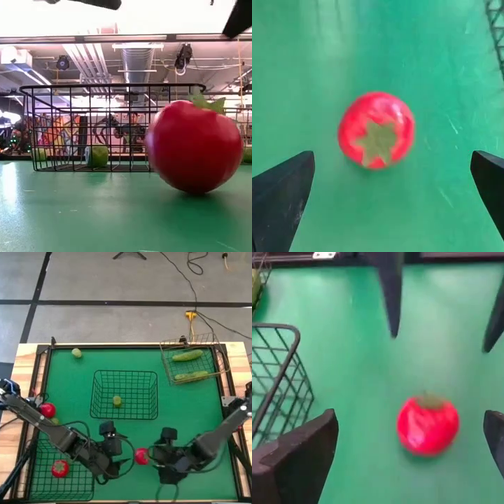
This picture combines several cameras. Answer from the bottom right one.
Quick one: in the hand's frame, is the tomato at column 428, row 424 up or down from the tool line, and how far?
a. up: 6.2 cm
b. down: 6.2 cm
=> b
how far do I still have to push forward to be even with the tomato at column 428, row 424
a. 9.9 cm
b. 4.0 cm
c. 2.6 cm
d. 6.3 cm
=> a
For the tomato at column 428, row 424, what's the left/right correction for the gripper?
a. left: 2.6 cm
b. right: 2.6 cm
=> b
